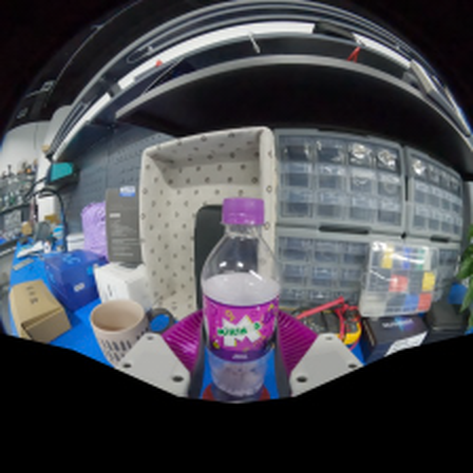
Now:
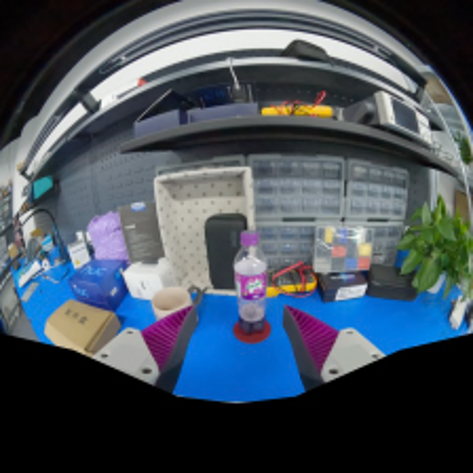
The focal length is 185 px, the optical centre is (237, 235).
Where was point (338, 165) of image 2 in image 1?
[396, 153]
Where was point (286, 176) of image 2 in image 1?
[326, 161]
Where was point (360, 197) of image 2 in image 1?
[422, 203]
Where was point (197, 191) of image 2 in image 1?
[199, 175]
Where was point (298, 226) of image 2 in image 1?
[343, 242]
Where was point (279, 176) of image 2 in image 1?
[317, 160]
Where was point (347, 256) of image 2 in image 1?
[409, 291]
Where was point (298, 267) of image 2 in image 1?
[336, 306]
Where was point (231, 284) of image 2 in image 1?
hidden
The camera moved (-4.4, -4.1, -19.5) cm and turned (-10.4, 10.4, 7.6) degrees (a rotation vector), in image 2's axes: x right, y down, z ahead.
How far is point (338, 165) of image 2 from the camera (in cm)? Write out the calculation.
Match in image 1: (396, 153)
Lens distortion: too large to triangulate
Depth by eye ≈ 42.7 cm
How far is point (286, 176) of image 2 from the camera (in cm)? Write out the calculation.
Match in image 1: (326, 161)
Lens distortion: too large to triangulate
Depth by eye ≈ 46.9 cm
